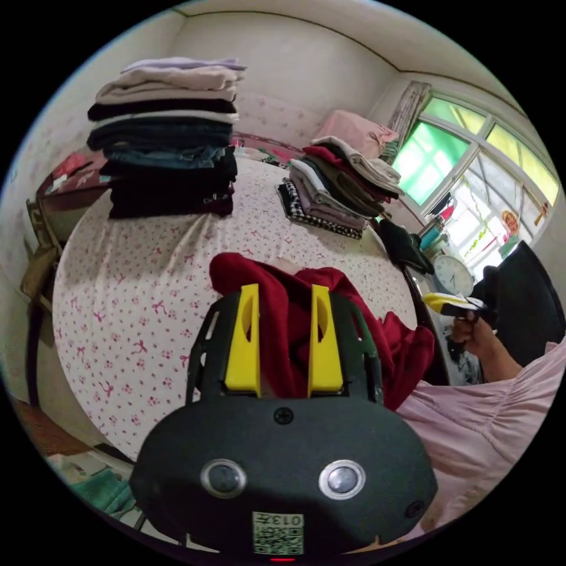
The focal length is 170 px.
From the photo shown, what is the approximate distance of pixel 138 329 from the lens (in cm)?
20.1

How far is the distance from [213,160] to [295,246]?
0.990 feet

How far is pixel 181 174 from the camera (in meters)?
0.277

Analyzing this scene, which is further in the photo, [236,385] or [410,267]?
[410,267]

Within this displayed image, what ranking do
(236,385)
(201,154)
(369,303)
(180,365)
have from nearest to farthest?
(236,385)
(180,365)
(201,154)
(369,303)

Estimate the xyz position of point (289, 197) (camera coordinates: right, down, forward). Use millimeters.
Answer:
(17, -314, 531)

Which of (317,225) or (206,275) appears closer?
(206,275)

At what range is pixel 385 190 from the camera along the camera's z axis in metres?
0.452

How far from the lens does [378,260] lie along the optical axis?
592 mm

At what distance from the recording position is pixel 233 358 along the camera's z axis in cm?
7.1

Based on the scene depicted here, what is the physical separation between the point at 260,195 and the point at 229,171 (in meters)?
0.217

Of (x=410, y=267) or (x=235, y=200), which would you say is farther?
(x=410, y=267)

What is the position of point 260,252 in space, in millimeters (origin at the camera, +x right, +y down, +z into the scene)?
(-56, -83, 383)

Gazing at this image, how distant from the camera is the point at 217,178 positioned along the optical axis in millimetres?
330

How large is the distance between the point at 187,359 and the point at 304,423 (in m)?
0.239

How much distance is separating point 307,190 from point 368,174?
7.99 inches

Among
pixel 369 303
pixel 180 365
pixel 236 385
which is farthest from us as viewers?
pixel 369 303

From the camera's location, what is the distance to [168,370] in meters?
0.192

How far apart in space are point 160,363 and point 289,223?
1.575 feet

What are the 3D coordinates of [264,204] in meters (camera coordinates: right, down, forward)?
(-0.067, -0.273, 0.507)

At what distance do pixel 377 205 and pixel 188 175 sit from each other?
0.598 meters

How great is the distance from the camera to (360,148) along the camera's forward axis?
3.788 feet

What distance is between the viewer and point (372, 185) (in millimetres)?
429
